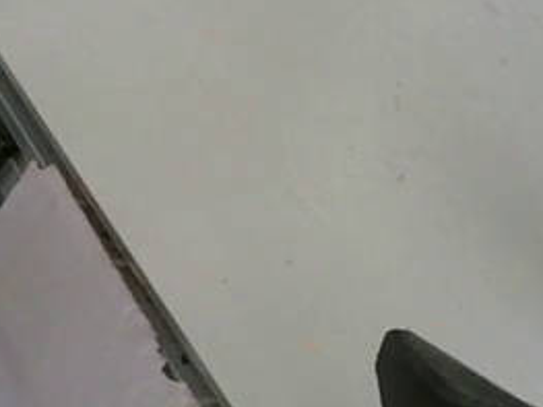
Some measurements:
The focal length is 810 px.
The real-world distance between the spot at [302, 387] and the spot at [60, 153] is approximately 22.1 centimetres.
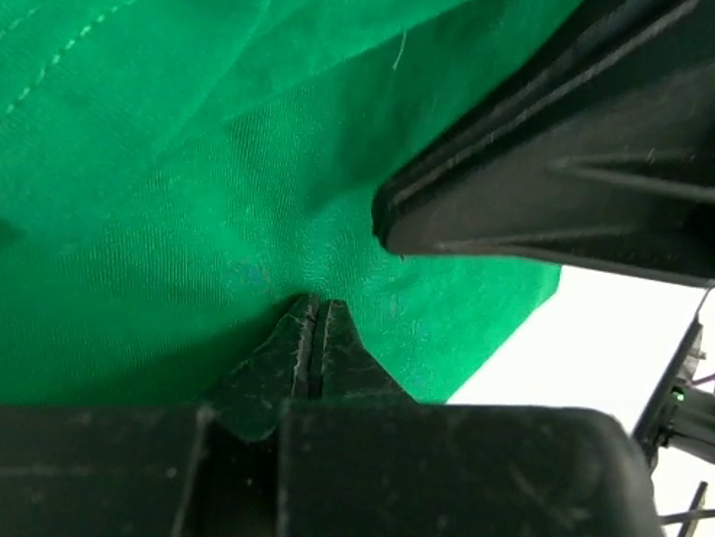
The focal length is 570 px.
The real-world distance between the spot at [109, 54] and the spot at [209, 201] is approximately 3.7 centimetres.
